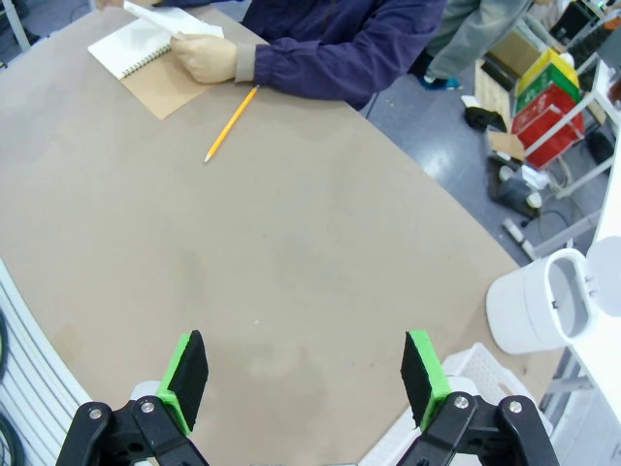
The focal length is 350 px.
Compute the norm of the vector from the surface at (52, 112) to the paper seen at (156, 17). 252 millimetres.
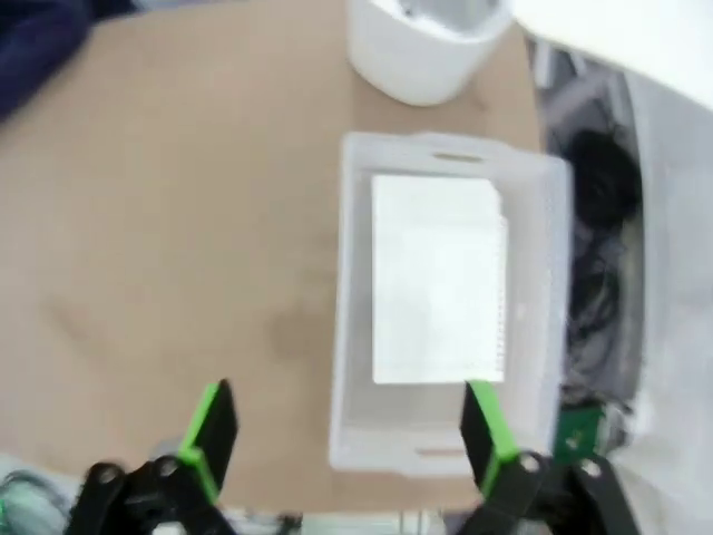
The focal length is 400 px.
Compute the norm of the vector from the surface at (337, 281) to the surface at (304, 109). 182 millimetres.
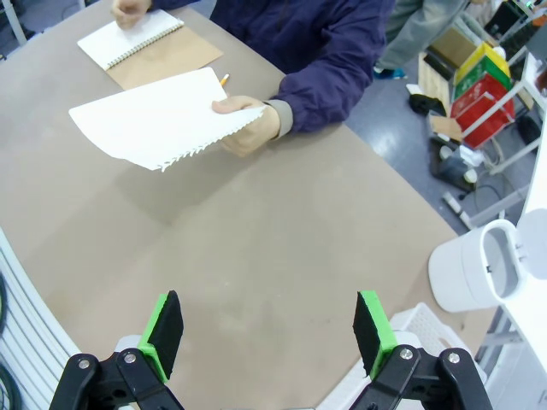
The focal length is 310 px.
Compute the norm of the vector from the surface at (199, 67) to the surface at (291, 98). 219 millimetres.
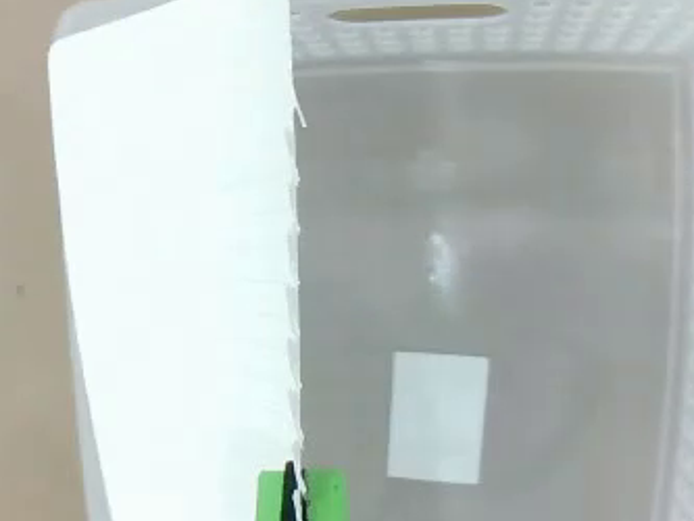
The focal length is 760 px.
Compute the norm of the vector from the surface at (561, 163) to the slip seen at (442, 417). 103 millimetres.
